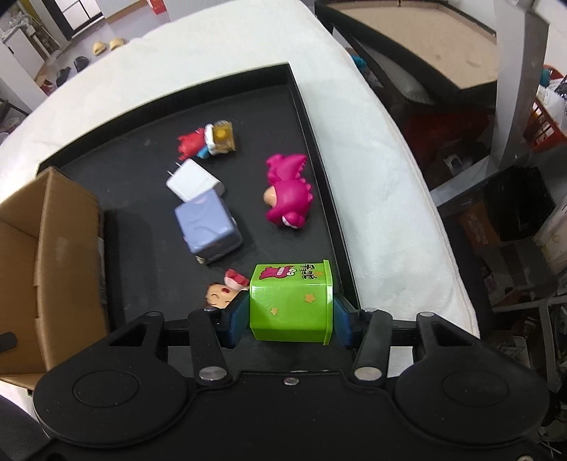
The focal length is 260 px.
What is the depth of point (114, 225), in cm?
25.0
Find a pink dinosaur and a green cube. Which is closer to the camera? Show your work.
Pink dinosaur: pixel (288, 195), depth: about 20.9 cm
Green cube: pixel (290, 296), depth: about 12.7 cm
Depths: 12.7 < 20.9
Closer to the camera: green cube
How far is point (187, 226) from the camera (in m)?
0.20
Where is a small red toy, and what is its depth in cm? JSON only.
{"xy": [194, 141], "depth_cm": 24.3}
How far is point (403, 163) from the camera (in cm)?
24.1
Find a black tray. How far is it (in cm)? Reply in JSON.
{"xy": [123, 160], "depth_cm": 27.5}
